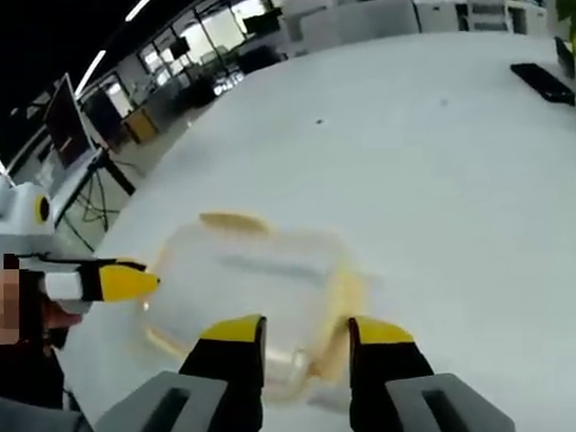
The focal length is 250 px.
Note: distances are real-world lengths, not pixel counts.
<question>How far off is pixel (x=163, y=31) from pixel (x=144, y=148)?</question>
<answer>Roughly 272.2 cm.</answer>
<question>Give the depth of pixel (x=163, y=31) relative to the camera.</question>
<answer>Roughly 389.6 cm.</answer>
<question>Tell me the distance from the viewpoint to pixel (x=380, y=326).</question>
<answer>Roughly 9.4 cm.</answer>
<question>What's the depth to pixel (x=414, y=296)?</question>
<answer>Roughly 16.8 cm.</answer>
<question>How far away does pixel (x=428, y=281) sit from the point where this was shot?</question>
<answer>Roughly 17.0 cm.</answer>
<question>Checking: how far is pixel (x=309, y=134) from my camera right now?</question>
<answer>Roughly 38.5 cm.</answer>
